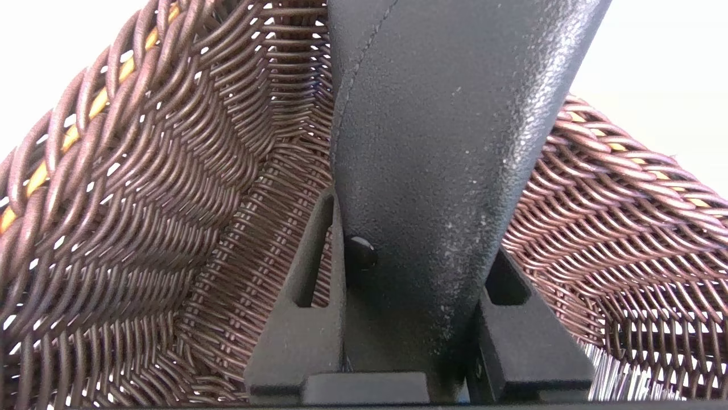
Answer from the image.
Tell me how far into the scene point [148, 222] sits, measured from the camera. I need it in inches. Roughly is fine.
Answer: Approximately 5 in.
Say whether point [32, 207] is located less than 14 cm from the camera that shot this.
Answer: Yes.
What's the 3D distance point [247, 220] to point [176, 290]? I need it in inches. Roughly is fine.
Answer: Approximately 2 in.
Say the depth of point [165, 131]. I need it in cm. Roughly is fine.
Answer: Approximately 13 cm.
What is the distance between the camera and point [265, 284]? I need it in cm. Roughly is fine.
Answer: Approximately 19 cm.
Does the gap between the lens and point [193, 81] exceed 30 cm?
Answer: No.
